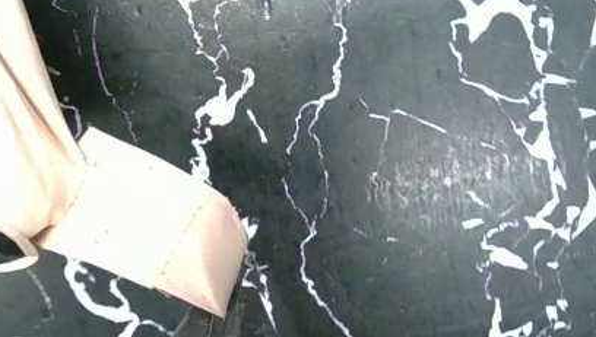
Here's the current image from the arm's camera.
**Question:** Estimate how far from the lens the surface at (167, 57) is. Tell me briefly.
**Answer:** Roughly 194 millimetres.

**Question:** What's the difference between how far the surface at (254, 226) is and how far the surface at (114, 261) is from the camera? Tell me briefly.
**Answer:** About 56 millimetres further away.

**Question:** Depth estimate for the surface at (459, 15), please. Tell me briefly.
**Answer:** It's roughly 189 millimetres from the lens.

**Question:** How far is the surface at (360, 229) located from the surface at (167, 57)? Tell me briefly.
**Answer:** About 80 millimetres, straight-line.

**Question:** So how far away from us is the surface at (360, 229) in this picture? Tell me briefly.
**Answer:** I'd estimate 204 millimetres.

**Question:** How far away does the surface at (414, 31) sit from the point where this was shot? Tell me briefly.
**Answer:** It's roughly 190 millimetres from the lens.

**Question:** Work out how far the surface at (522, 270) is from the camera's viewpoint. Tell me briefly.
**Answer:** About 205 millimetres from the camera.

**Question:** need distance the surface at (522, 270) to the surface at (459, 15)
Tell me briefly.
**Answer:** About 82 millimetres apart.

